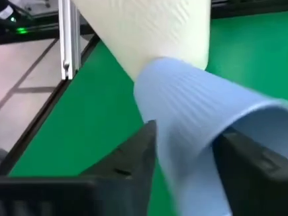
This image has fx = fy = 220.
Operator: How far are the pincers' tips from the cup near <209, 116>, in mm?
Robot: 18 mm
